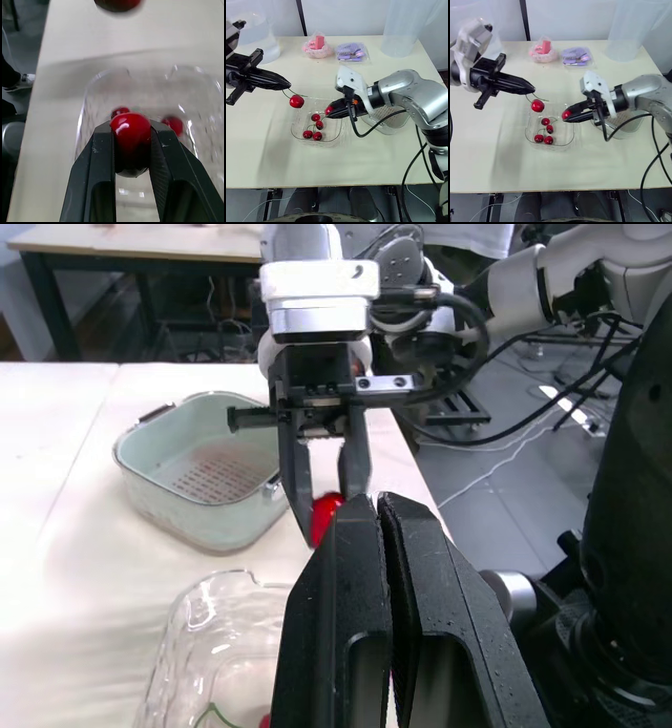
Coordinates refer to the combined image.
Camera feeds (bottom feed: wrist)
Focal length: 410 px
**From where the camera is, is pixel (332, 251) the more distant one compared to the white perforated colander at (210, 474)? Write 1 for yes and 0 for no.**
0

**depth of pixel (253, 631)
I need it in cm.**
about 32.0 cm

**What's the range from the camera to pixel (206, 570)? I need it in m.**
about 0.360 m

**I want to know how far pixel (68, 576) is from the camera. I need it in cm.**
about 34.5 cm

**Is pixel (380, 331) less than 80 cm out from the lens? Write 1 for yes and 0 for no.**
1

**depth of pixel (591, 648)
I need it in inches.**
about 15.1 in

